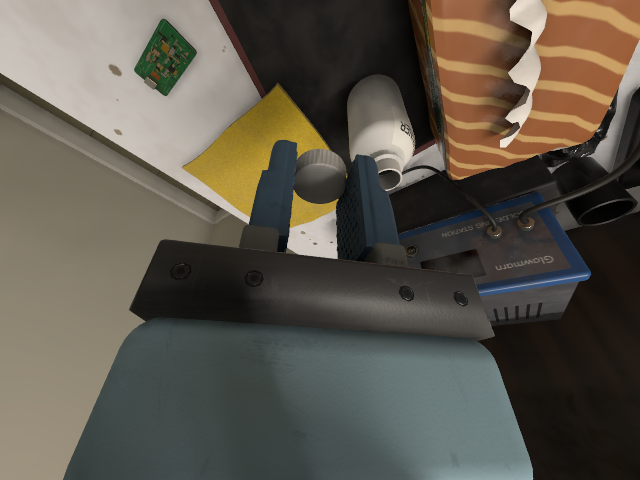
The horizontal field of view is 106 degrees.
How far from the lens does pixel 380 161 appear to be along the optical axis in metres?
0.18

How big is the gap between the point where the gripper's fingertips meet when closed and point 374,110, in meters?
0.10

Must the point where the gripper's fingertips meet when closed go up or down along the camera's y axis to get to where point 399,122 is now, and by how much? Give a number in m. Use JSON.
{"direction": "up", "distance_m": 0.054}

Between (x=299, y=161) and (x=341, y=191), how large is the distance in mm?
26

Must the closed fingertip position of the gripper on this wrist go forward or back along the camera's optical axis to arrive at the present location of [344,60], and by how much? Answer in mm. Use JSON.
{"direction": "forward", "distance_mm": 86}

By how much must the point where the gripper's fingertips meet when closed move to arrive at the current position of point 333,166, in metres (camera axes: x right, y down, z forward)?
(0.007, -0.002, -0.013)

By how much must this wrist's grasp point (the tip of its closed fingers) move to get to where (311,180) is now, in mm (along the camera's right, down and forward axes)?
(-4, 3, -7)

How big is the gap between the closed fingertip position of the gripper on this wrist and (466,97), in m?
0.12

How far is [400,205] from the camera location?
1.081 ft

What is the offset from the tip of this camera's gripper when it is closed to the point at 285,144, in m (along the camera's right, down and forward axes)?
(-0.015, -0.009, -0.022)

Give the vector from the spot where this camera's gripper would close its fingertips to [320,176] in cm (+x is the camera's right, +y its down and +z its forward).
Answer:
(0.1, 0.2, -0.9)

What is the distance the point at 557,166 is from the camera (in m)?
0.30

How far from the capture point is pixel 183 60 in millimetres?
217

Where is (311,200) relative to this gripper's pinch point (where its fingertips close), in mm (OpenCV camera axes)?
(-4, 11, 5)

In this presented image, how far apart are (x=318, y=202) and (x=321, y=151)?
0.03 meters

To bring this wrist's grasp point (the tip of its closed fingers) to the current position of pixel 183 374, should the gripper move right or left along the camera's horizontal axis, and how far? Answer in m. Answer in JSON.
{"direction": "left", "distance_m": 0.027}

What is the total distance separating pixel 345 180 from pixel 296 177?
0.02 meters

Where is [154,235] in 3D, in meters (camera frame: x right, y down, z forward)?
(-0.857, -0.023, 1.247)

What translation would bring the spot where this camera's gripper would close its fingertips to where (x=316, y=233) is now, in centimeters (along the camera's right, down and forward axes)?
(-0.6, 2.1, 31.6)

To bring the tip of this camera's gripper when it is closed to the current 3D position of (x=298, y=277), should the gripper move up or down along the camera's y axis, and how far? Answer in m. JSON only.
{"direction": "down", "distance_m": 0.043}
